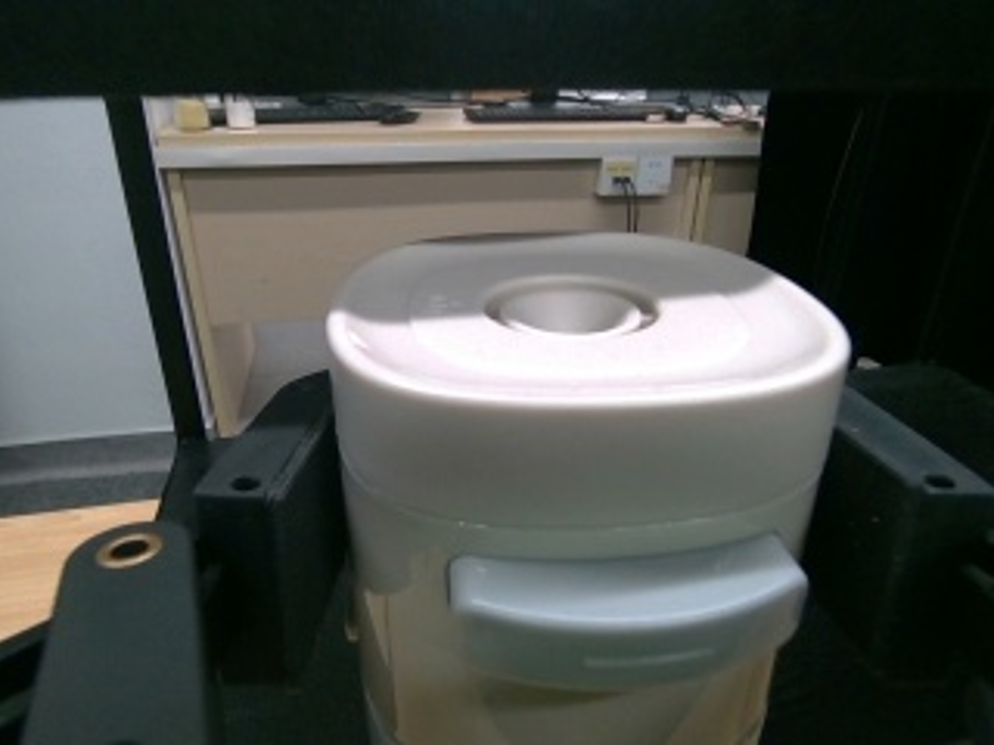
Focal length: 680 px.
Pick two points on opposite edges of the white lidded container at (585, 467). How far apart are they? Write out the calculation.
Actual span ~ 5.3 cm
Edges: (346, 488), (815, 488)
Span in the image = 815 - 346 = 469 px
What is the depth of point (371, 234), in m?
1.542
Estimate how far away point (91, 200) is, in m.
1.383
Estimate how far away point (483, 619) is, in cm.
6.3
